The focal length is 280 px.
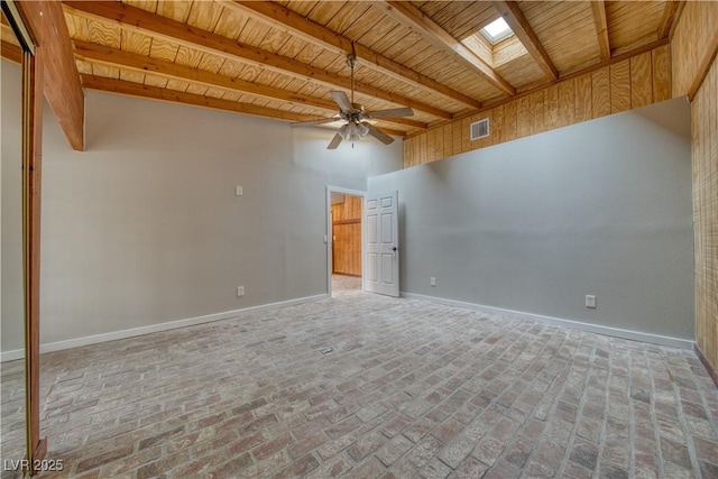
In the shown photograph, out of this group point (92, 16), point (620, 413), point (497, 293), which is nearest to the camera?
point (620, 413)

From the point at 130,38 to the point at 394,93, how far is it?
124 inches

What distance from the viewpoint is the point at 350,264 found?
331 inches

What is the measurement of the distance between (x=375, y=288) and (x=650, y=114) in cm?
447

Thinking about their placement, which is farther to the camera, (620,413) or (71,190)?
(71,190)

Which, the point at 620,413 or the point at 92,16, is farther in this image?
the point at 92,16

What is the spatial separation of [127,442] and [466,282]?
410cm

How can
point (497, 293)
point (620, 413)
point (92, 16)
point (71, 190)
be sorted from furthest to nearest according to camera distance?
point (497, 293) → point (71, 190) → point (92, 16) → point (620, 413)

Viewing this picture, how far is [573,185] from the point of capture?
336cm

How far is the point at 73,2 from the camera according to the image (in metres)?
2.27

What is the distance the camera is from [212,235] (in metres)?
3.96

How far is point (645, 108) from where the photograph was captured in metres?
2.91

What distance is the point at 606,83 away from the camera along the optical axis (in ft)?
11.9

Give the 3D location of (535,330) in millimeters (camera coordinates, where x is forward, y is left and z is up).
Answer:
(3318, -2076, -1068)

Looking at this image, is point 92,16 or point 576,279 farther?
point 576,279

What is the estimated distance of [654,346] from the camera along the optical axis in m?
2.79

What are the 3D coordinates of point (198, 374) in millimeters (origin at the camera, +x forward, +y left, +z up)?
(2404, 1371, -1146)

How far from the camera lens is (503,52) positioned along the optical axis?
12.0 feet

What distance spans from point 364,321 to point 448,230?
2.05 metres

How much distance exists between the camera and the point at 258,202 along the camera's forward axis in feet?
14.4

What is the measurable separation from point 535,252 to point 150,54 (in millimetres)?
5053

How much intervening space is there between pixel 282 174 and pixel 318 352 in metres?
2.99

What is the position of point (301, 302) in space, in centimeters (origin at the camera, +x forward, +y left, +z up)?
(475, 97, -106)
